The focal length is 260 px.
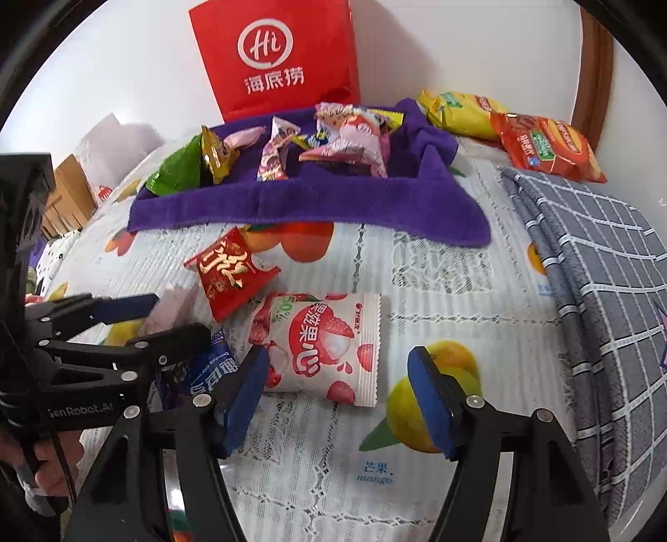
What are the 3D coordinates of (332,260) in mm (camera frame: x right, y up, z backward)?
(-4, 17, -181)

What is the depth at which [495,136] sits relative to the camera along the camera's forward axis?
282 millimetres

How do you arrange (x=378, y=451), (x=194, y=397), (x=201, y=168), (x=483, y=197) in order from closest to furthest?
1. (x=194, y=397)
2. (x=378, y=451)
3. (x=483, y=197)
4. (x=201, y=168)

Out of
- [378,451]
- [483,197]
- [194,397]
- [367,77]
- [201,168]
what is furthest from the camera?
[367,77]

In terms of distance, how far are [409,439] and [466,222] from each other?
6.03 inches

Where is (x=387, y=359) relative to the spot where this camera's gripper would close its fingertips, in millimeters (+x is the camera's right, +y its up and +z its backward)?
(26, -6, -9)

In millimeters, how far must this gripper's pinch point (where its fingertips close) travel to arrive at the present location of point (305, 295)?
49

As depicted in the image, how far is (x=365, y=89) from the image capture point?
37.2 centimetres

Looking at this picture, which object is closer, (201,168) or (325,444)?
(325,444)

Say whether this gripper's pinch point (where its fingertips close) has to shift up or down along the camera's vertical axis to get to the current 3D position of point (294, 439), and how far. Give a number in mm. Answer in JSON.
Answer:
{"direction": "down", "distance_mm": 44}

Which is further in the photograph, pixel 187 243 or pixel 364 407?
pixel 187 243

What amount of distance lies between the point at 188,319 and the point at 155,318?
0.081 ft

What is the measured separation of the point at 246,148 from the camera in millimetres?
307

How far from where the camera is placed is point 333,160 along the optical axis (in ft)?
0.58

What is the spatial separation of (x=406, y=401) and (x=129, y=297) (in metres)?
0.20

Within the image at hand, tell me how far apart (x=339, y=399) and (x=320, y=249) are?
10.7 centimetres

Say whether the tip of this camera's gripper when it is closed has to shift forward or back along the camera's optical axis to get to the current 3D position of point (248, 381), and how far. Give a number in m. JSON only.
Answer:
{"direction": "back", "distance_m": 0.040}

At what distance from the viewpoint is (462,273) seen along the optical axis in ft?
0.55

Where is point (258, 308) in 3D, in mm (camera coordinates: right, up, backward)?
(-53, -16, -163)

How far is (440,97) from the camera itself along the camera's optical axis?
0.906 ft

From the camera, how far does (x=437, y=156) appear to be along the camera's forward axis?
19.7 cm

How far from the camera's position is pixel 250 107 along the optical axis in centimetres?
32.3

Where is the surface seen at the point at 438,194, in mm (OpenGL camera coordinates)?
(72, 64, -167)

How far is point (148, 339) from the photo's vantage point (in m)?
0.10

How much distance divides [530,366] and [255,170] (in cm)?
32.2

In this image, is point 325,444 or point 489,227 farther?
point 489,227

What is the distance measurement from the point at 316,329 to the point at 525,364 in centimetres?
13.1
